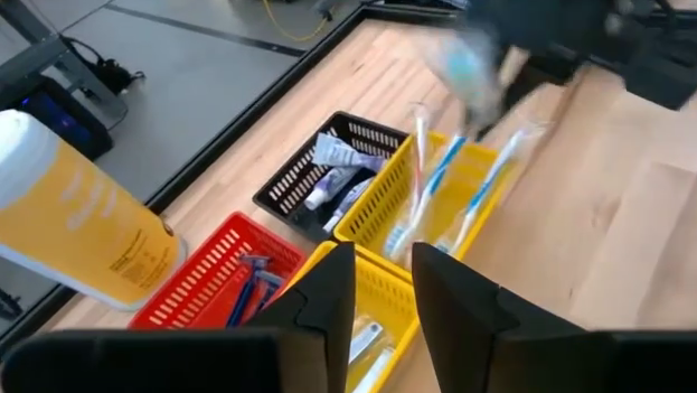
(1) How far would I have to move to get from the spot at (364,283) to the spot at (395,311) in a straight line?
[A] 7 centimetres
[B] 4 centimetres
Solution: B
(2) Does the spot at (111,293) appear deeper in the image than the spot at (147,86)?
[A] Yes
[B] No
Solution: B
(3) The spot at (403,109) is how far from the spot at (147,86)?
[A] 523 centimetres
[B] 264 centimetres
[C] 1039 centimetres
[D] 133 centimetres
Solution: B
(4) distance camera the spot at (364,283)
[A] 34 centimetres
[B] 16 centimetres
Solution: A
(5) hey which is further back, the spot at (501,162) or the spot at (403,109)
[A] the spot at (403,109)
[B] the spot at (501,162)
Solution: A
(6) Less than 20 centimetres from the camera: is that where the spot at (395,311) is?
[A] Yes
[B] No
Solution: B
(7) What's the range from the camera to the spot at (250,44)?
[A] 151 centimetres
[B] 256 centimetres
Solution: B
